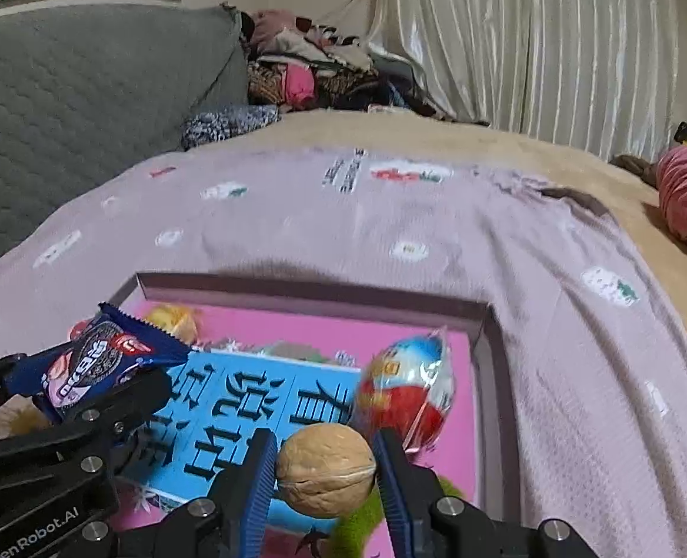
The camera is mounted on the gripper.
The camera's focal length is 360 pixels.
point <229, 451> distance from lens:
18.2 cm
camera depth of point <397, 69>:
192.0 cm
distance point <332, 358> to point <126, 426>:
15.1 cm
